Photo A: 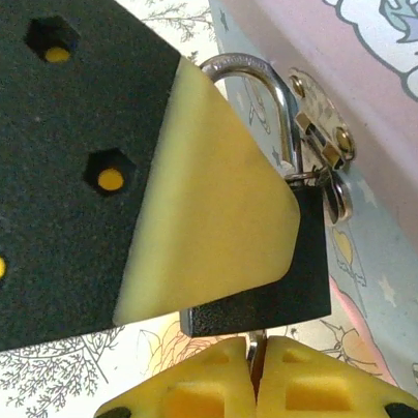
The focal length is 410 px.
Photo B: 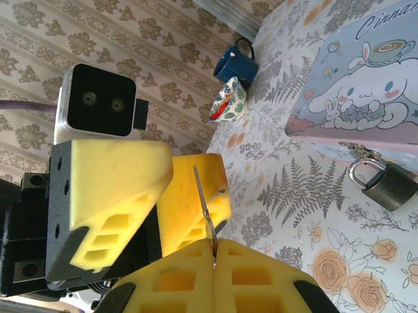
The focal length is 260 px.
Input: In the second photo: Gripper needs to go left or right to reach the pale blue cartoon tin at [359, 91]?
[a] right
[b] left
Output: [a]
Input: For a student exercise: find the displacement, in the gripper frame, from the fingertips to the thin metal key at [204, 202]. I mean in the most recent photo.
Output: 0.4 cm to the left, 1.0 cm up and 1.7 cm forward.
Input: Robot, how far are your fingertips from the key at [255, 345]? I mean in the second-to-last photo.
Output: 1.2 cm.
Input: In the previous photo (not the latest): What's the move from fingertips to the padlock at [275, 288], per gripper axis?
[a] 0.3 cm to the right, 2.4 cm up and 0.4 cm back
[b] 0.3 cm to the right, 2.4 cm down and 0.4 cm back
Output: [a]
